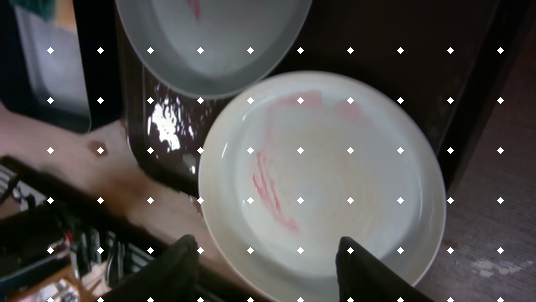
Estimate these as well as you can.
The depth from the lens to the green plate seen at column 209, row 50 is 9.4 in.
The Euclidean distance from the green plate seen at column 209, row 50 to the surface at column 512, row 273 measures 11.1 in.
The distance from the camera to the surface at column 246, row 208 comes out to 10.3 in.
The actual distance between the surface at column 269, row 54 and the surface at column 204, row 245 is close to 8.8 in.
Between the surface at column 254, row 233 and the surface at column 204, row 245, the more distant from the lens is the surface at column 204, row 245.
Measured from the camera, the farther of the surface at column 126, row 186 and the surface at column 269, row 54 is the surface at column 126, row 186.
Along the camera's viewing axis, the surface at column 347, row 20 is 7.3 in out.
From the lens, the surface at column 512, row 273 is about 7.3 in away.
